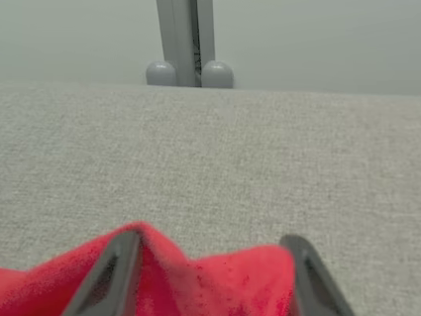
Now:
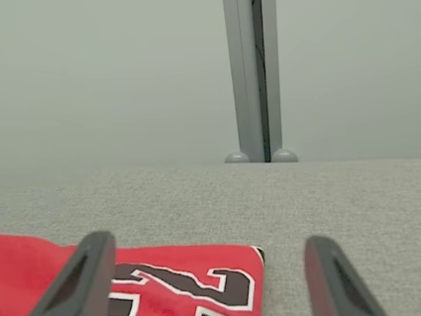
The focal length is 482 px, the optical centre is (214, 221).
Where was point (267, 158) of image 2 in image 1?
[198, 71]
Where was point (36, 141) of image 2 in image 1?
out of view
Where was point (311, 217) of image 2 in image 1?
[173, 183]
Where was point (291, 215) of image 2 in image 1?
[147, 178]
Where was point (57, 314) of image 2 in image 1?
on the gripper
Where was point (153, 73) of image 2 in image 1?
out of view
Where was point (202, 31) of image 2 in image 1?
out of view
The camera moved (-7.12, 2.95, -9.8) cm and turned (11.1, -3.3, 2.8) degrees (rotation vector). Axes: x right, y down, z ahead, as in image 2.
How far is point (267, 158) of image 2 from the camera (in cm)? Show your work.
In image 1: (198, 71)
Lens distortion: small
Corrected for the turn = (198, 71) rotated by (-11.1, 3.3, -2.8) degrees = (221, 169)
Disparity in x = 221 − 267 = -46 px
Pixels from centre = 221 − 214 = 7 px
Depth = (focal length × move right − pixels from centre × move ahead) ÷ disparity = (482 × (-7.12) − 7 × (-9.8)) ÷ (-46) = (-3431.84 − (-68.6)) ÷ (-46) = -3363.24 ÷ (-46) = 73.1 cm
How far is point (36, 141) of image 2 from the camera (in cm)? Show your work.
In image 1: out of view, so can't triangulate
Depth ≈ 78.2 cm
